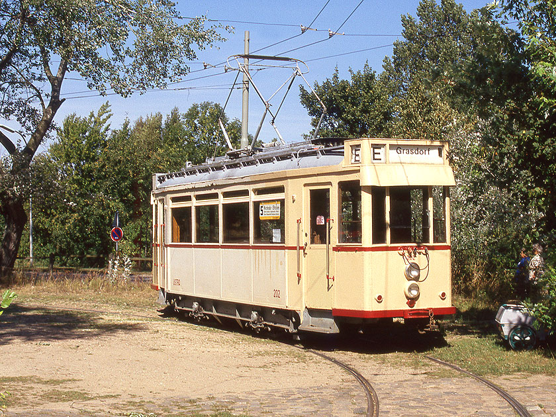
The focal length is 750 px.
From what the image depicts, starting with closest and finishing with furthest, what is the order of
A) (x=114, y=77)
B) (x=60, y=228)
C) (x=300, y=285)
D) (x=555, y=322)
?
1. (x=555, y=322)
2. (x=300, y=285)
3. (x=114, y=77)
4. (x=60, y=228)

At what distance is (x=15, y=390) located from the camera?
8.62 meters

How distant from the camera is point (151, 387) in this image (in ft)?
29.9

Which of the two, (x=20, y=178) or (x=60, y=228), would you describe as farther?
(x=60, y=228)

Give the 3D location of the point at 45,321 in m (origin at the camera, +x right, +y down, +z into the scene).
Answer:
(-5.13, 2.49, 16.57)

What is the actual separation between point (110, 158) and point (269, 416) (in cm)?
3808

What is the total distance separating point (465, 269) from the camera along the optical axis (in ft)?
66.3

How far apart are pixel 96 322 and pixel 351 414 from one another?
32.5 ft

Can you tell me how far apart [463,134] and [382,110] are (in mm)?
8252

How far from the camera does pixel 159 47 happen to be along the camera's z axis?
968 inches

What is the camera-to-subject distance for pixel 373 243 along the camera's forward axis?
11403mm

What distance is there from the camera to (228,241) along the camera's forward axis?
1448cm

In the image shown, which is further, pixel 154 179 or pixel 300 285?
pixel 154 179

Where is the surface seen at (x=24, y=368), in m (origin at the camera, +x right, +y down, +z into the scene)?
(-3.47, 2.19, 10.28)

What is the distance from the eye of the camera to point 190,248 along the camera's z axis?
16102 mm

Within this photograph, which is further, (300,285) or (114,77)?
(114,77)

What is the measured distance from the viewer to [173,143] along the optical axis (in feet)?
161

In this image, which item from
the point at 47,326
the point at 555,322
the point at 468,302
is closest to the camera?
the point at 555,322

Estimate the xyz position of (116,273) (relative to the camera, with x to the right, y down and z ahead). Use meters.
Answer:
(-5.46, 2.21, 25.41)

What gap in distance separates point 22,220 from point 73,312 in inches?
365

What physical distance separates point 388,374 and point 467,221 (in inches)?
420

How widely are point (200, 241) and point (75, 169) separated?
95.9 ft

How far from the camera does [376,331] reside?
541 inches
